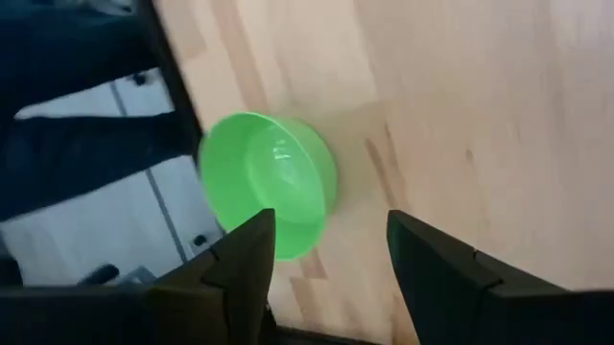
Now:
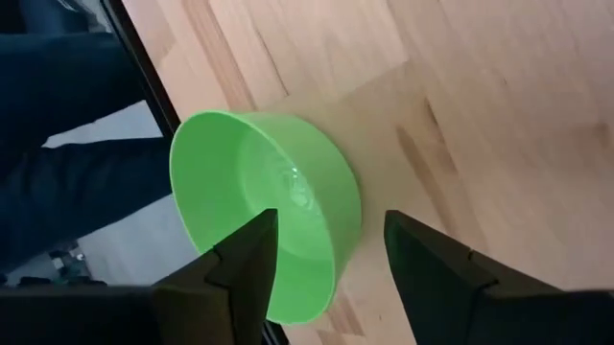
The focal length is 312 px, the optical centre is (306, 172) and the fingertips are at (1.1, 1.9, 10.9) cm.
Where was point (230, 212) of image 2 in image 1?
[239, 189]
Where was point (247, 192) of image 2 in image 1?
[252, 175]
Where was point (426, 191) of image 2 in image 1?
[381, 184]
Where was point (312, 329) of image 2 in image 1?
[286, 276]
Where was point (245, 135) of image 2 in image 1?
[263, 129]
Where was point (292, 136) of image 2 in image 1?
[302, 135]
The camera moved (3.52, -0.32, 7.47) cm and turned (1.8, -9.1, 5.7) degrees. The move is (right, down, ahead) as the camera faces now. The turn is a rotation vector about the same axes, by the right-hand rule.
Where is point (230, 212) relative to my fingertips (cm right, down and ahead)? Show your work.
In image 1: (239, 189)
Lens distortion: small
Without the rotation = (239, 189) rotated by (-1.8, 9.1, -5.7) degrees = (292, 202)
Shift in x = 292 − 230 = 62 px
Pixels from centre = 292 − 306 = -14 px
Depth = (focal length × move right − pixels from centre × move ahead) / shift = (312 × 3.52 − (-14) × 7.47) / 62 = (1098.24 − (-104.58)) / 62 = 1202.82 / 62 = 19.4 cm
Right of the camera = (x − centre x) × depth / focal length = (230 − 306) × 19.4 / 312 = -4.7 cm
Down from the camera = (y − centre y) × depth / focal length = (212 − 172) × 19.4 / 312 = 2.5 cm
Offset = (right, down, depth) − fingertips = (-4.7, 2.5, 19.4) − (1.1, 1.9, 10.9) = (-5.8, 0.6, 8.5) cm
Between the fingers? no
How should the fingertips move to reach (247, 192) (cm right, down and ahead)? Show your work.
In image 1: (252, 175)
Lens distortion: small
Without the rotation = (252, 175) rotated by (-1.8, 9.1, -5.7) degrees = (303, 188)
Shift in x = 303 − 247 = 56 px
Pixels from centre = 303 − 306 = -3 px
Depth = (focal length × move right − pixels from centre × move ahead) / shift = (312 × 3.52 − (-3) × 7.47) / 56 = (1098.24 − (-22.41)) / 56 = 1120.65 / 56 = 20.0 cm
Right of the camera = (x − centre x) × depth / focal length = (247 − 306) × 20.0 / 312 = -3.8 cm
Down from the camera = (y − centre y) × depth / focal length = (192 − 172) × 20.0 / 312 = 1.3 cm
Offset = (right, down, depth) − fingertips = (-3.8, 1.3, 20.0) − (1.1, 1.9, 10.9) = (-4.9, -0.6, 9.1) cm
Between the fingers? no
